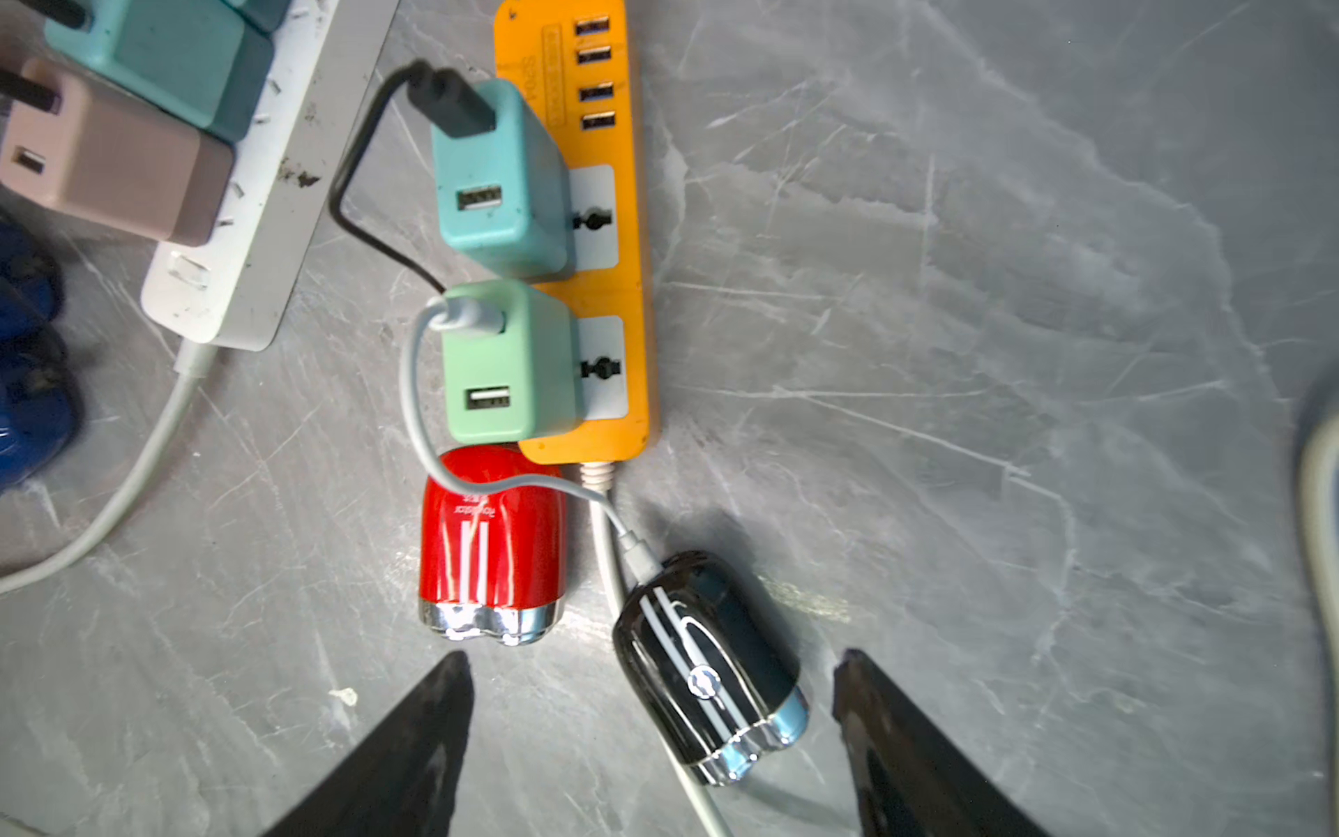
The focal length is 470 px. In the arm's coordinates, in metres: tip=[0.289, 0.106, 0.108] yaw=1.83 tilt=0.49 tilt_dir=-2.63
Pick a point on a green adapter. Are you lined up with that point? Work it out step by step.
Green adapter: pixel (513, 373)
Spot straight below the gripper: (687, 553)
Offset right in the picture: about -0.041 m
Offset up in the picture: about 0.060 m
Picture right, in the arm's axes = (cos(yaw), sin(yaw)) = (cos(1.83), sin(1.83)) = (-0.256, 0.967)
Picture up, in the arm's axes = (-sin(yaw), cos(yaw)) = (-0.967, -0.256)
Move = offset right * picture right + offset up * picture up = -0.041 * (-0.256, 0.967) + 0.060 * (-0.967, -0.256) = (-0.048, -0.055) m
Target = tip + move = (0.289, 0.106) + (-0.048, -0.055) = (0.241, 0.051) m
Distance to move = sqrt((-0.048)^2 + (-0.055)^2) = 0.073 m
Lined up (within 0.02 m)? 0.073 >= 0.02, so no
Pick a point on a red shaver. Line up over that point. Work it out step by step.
Red shaver: pixel (495, 542)
Spot straight below the gripper: (687, 553)
Offset right in the picture: about -0.069 m
Offset up in the picture: about 0.006 m
Picture right, in the arm's axes = (cos(yaw), sin(yaw)) = (cos(1.83), sin(1.83)) = (-0.256, 0.967)
Picture up, in the arm's axes = (-sin(yaw), cos(yaw)) = (-0.967, -0.256)
Move = offset right * picture right + offset up * picture up = -0.069 * (-0.256, 0.967) + 0.006 * (-0.967, -0.256) = (0.012, -0.068) m
Target = tip + move = (0.289, 0.106) + (0.012, -0.068) = (0.301, 0.038) m
Distance to move = sqrt(0.012^2 + (-0.068)^2) = 0.069 m
Lined up already (within 0.02 m)? 0.069 >= 0.02, so no
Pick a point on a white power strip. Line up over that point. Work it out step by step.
White power strip: pixel (216, 291)
Spot straight below the gripper: (687, 553)
Offset right in the picture: about -0.191 m
Offset up in the picture: about 0.095 m
Picture right, in the arm's axes = (cos(yaw), sin(yaw)) = (cos(1.83), sin(1.83)) = (-0.256, 0.967)
Picture up, in the arm's axes = (-sin(yaw), cos(yaw)) = (-0.967, -0.256)
Move = offset right * picture right + offset up * picture up = -0.191 * (-0.256, 0.967) + 0.095 * (-0.967, -0.256) = (-0.043, -0.209) m
Target = tip + move = (0.289, 0.106) + (-0.043, -0.209) = (0.246, -0.103) m
Distance to move = sqrt((-0.043)^2 + (-0.209)^2) = 0.213 m
Lined up already (within 0.02 m)? 0.213 >= 0.02, so no
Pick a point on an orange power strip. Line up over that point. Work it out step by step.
Orange power strip: pixel (565, 44)
Spot straight below the gripper: (687, 553)
Offset right in the picture: about -0.042 m
Offset up in the picture: about 0.172 m
Picture right, in the arm's axes = (cos(yaw), sin(yaw)) = (cos(1.83), sin(1.83)) = (-0.256, 0.967)
Picture up, in the arm's axes = (-sin(yaw), cos(yaw)) = (-0.967, -0.256)
Move = offset right * picture right + offset up * picture up = -0.042 * (-0.256, 0.967) + 0.172 * (-0.967, -0.256) = (-0.156, -0.085) m
Target = tip + move = (0.289, 0.106) + (-0.156, -0.085) = (0.133, 0.021) m
Distance to move = sqrt((-0.156)^2 + (-0.085)^2) = 0.178 m
Lined up already (within 0.02 m)? 0.178 >= 0.02, so no
